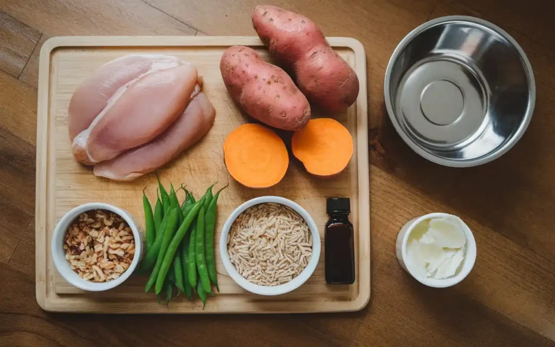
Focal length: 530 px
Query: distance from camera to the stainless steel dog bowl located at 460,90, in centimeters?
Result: 64.4 cm
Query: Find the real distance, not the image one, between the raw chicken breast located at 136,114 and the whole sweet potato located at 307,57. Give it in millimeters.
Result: 199 mm
